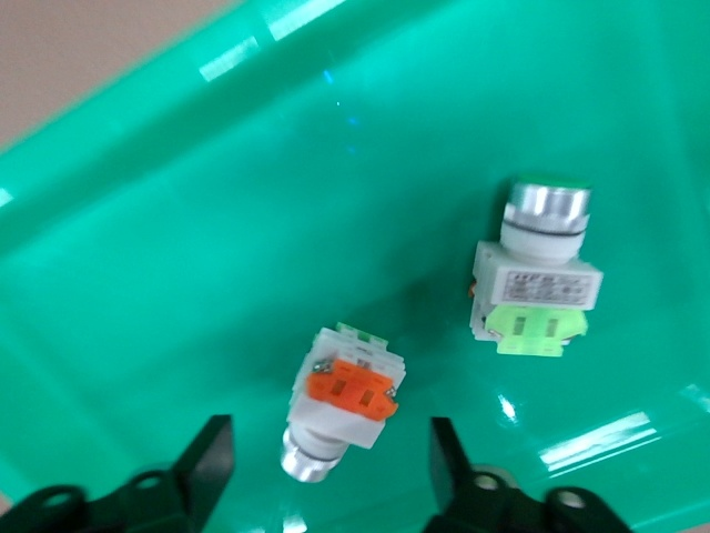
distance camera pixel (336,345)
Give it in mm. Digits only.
164
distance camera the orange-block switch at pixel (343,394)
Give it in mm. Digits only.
158
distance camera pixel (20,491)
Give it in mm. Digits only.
185
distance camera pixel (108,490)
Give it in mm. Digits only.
208
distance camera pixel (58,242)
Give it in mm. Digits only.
171
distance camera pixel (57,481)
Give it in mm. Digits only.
193
